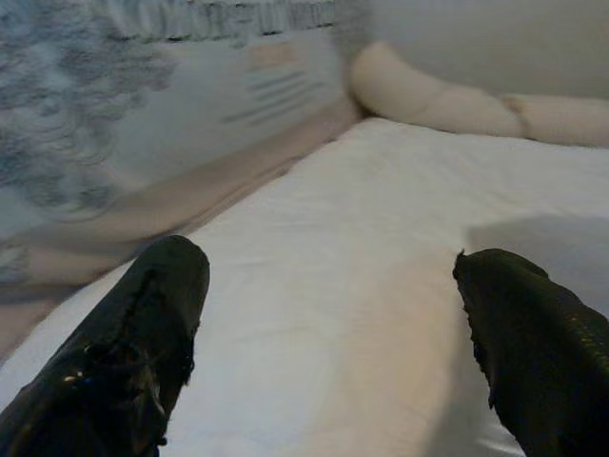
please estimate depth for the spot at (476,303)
0.092 m
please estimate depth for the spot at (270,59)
0.752 m
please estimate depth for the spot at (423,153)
0.899 m
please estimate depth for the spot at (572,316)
0.067 m
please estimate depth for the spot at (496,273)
0.086 m
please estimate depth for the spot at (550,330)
0.068 m
